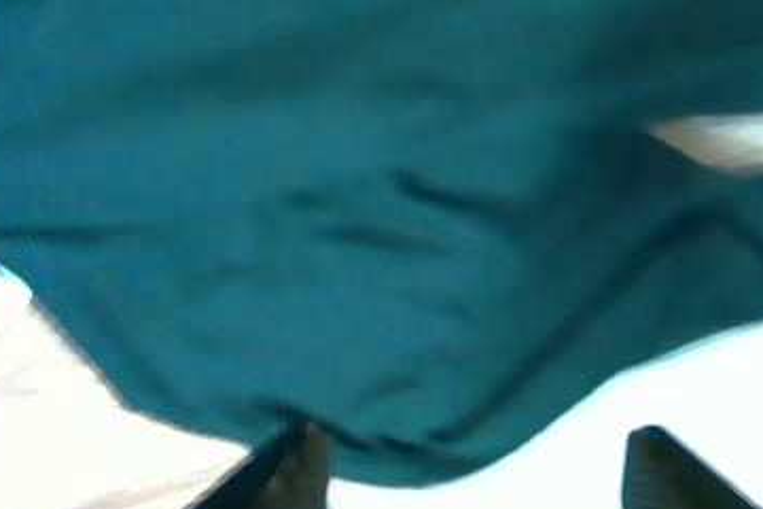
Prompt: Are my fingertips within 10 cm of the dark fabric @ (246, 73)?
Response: Nope.

